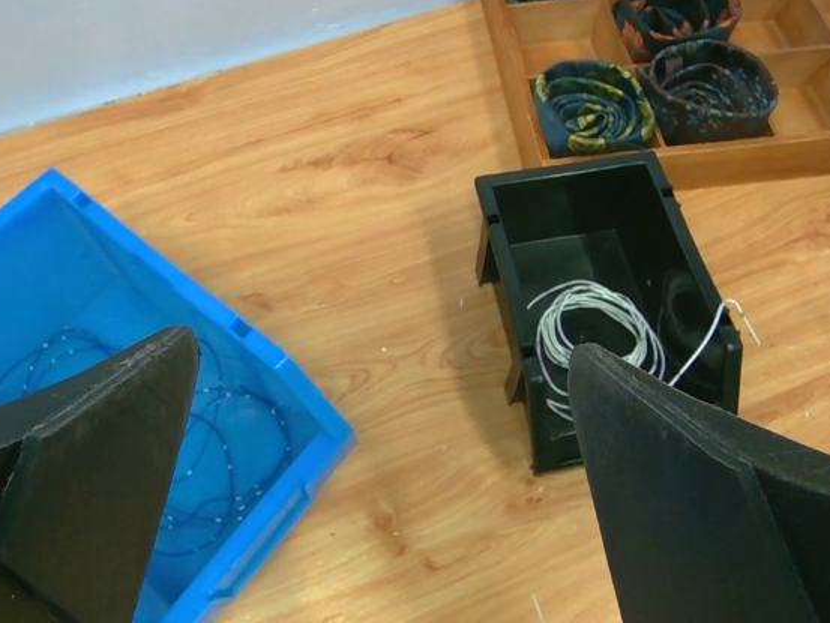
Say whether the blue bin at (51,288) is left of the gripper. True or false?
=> true
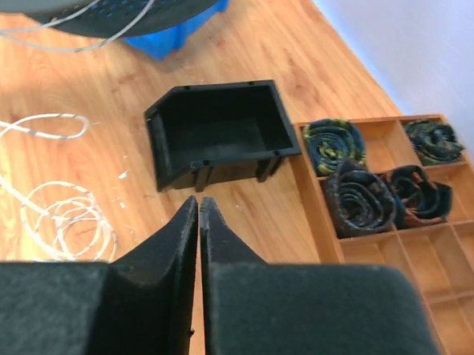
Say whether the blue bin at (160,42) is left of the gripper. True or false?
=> true
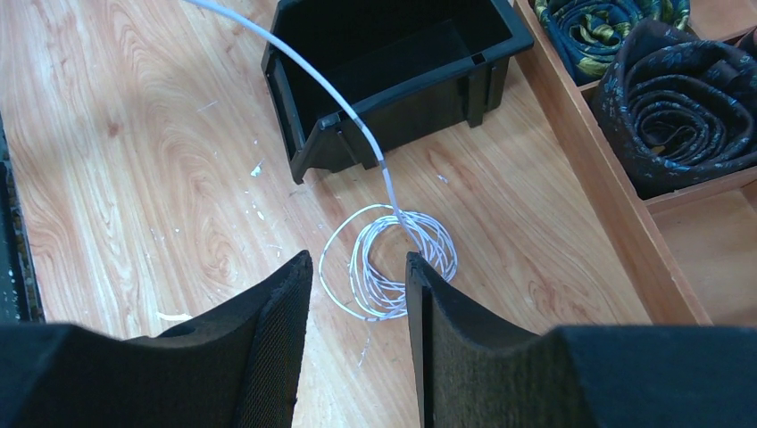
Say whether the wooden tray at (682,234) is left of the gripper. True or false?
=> false
